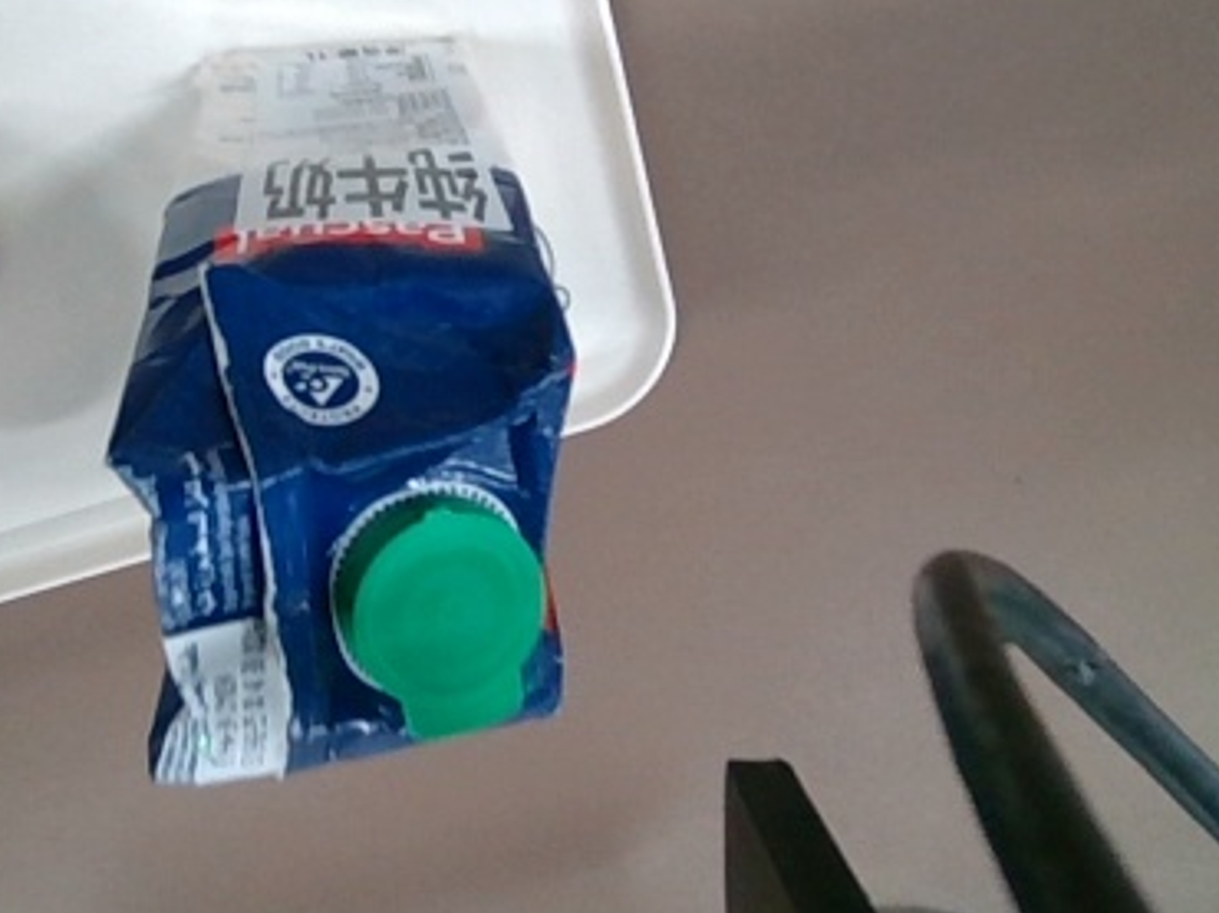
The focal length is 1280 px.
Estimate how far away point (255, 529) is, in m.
0.181
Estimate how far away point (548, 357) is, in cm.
19.9
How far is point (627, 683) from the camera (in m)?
0.470
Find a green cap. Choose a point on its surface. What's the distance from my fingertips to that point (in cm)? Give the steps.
Where the fingertips would meet: pixel (348, 782), depth ≈ 16.4 cm
Green cap: pixel (436, 621), depth ≈ 18.0 cm
Ahead = object depth − fingertip depth = 18.0 − 16.4 = 1.6 cm
Right of the fingertips ≈ 1.1 cm
Down from the fingertips ≈ -1.7 cm
Straight-line distance = √(ahead² + right² + down²) = √(1.6² + 1.1² + (-1.7)²) = 2.6 cm
